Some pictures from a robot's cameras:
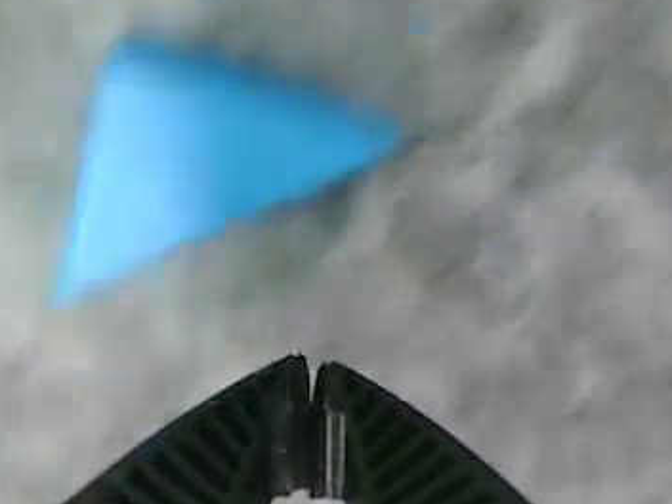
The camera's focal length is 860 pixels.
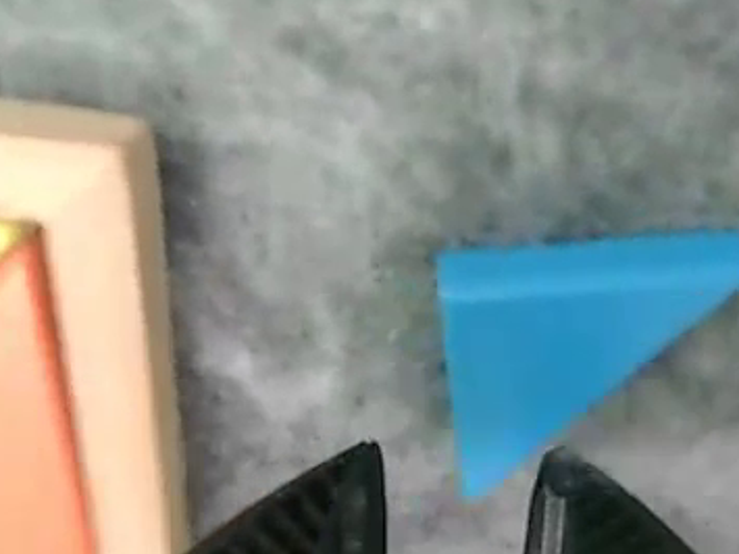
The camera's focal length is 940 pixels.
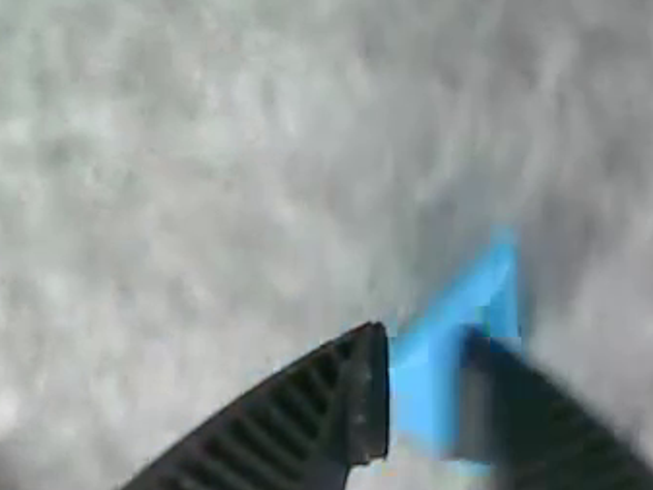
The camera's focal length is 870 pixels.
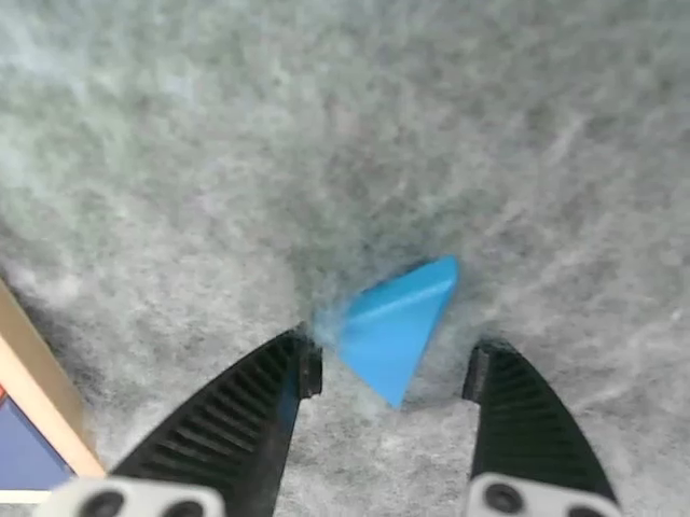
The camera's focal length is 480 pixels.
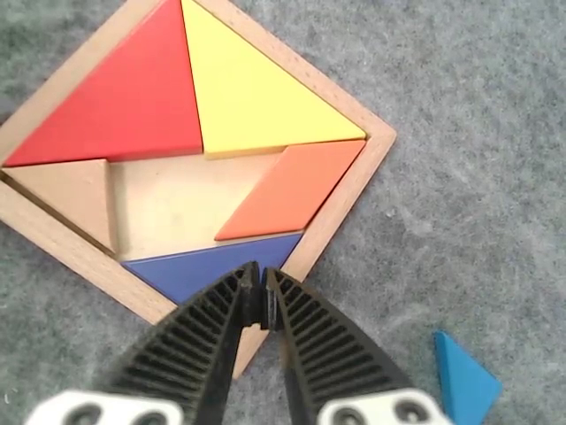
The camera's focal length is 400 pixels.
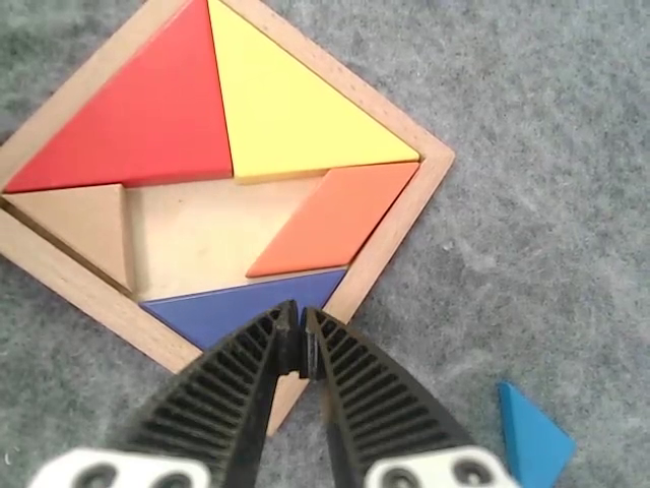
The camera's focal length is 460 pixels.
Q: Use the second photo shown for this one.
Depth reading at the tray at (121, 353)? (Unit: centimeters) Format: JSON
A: {"value_cm": 11.2}
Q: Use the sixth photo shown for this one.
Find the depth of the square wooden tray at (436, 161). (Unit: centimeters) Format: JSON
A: {"value_cm": 17.5}
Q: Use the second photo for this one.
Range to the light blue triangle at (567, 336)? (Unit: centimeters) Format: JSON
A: {"value_cm": 10.3}
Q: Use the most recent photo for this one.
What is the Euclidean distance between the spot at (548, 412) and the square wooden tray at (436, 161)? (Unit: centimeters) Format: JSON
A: {"value_cm": 10.6}
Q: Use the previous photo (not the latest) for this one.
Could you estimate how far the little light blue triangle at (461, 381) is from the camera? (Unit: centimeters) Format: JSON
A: {"value_cm": 16.8}
